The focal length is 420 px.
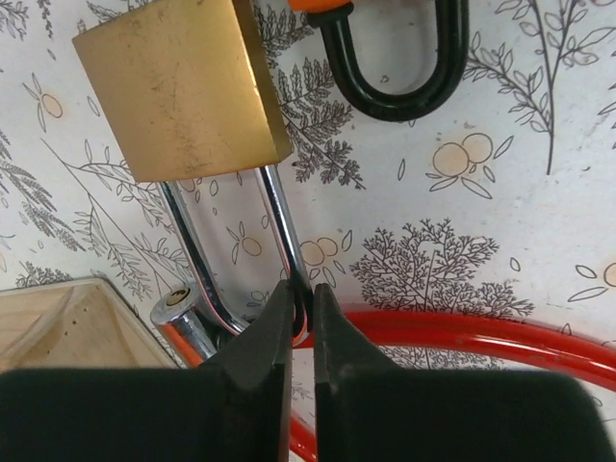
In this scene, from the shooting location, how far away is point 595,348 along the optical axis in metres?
0.13

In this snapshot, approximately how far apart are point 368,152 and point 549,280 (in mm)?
69

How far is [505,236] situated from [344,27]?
76 mm

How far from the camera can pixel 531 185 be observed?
0.368 feet

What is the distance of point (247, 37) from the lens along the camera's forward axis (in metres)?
0.10

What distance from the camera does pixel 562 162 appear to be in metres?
0.11

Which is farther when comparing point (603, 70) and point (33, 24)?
point (33, 24)

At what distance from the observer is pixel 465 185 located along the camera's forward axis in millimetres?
118

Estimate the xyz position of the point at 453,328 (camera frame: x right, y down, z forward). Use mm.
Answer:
(49, 33, 138)

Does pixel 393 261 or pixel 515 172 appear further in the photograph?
pixel 393 261

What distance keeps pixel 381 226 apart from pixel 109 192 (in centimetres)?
11.0

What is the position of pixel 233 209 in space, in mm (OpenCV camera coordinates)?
(-27, -8, 151)

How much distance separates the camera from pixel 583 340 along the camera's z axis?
5.18 inches

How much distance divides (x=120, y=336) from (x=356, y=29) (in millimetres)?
178

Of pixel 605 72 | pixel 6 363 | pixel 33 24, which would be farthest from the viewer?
pixel 6 363

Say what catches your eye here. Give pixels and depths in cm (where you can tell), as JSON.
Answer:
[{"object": "red cable lock", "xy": [576, 348]}, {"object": "brass padlock", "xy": [181, 87], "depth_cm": 10.6}]

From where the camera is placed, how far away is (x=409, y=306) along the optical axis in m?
0.15

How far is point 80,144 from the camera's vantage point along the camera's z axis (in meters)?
0.16
